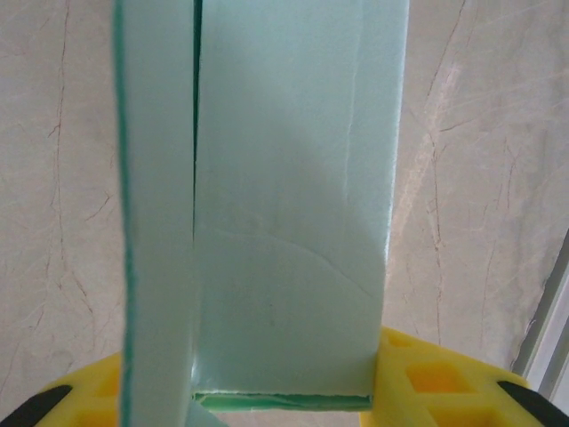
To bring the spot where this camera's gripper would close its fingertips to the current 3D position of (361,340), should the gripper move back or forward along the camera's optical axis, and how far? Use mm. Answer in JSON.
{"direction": "back", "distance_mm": 22}

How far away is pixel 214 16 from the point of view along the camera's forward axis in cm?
6.3

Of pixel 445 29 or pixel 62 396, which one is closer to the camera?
pixel 62 396

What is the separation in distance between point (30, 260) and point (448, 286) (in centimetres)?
20.7

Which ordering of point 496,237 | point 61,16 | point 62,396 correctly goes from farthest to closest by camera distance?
point 496,237, point 61,16, point 62,396

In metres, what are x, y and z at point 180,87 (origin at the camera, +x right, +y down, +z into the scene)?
(-0.017, -0.022, 0.060)

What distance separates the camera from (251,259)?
2.69 inches

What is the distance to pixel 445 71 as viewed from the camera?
0.17 meters

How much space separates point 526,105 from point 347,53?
15.4 cm

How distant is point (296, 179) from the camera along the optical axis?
6.7cm

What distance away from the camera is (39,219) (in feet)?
0.54

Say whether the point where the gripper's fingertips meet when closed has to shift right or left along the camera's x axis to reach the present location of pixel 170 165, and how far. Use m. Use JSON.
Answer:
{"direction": "left", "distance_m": 0.020}

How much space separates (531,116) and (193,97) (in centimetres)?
17.9

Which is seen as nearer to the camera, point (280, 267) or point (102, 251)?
point (280, 267)

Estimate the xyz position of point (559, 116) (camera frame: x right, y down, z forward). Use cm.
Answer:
(14.0, -4.9, 17.2)

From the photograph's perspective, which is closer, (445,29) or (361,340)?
(361,340)

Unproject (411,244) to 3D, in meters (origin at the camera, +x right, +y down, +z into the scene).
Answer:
(0.066, 0.015, 0.174)

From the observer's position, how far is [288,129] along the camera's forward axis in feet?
0.22

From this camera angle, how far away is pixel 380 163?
0.222 feet

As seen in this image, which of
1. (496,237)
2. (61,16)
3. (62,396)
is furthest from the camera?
(496,237)

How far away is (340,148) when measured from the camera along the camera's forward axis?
0.219ft

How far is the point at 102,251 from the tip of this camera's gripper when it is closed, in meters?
0.12

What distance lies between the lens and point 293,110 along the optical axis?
66 mm

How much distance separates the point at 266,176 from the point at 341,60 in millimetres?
26

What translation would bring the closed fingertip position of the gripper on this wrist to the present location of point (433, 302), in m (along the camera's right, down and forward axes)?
(0.078, 0.010, 0.085)

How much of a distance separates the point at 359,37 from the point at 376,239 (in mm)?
39

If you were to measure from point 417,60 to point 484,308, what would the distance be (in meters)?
0.13
